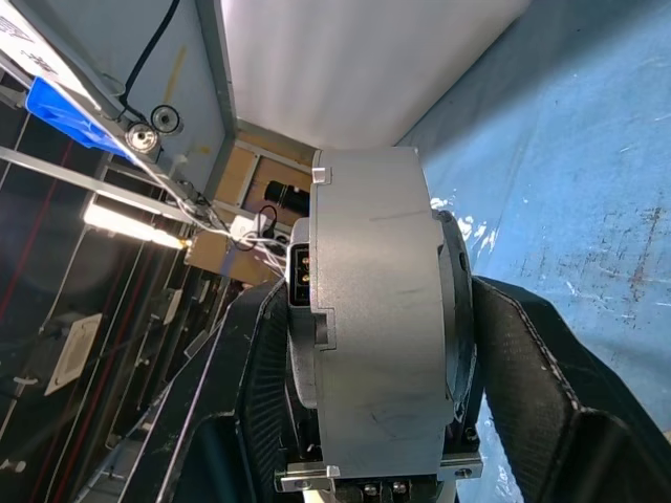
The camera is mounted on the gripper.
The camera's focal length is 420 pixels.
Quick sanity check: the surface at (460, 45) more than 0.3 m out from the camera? Yes.
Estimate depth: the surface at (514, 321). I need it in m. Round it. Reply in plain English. The surface at (514, 321) is at a depth of 0.08 m.
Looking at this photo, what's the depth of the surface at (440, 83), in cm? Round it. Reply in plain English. Relative to the camera, the surface at (440, 83) sits at a depth of 75 cm.
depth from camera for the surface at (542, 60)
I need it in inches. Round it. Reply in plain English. The surface at (542, 60) has a depth from the camera of 17 in.
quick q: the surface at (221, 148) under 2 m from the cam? Yes.
